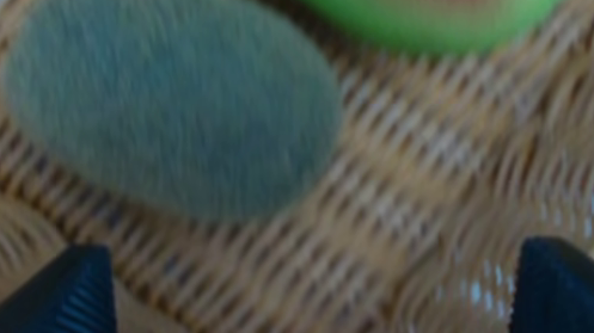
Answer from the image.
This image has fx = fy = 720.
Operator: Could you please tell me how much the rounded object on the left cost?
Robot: I can't tell its price.
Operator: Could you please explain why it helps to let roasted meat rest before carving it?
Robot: Resting helps the meat hold on to its juices, so less runs out when you carve it.
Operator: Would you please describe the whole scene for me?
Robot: A large blue-green oval object with a fuzzy-looking surface rests on tan woven wicker. Part of a bright green, rounded object with a brownish middle shows at the top edge. Dark gripper tips are visible in the two lower corners.
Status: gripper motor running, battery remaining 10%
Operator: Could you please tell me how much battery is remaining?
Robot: 10%
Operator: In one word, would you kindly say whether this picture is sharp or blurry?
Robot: Blurry
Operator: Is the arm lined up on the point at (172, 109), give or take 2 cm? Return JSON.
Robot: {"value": false}
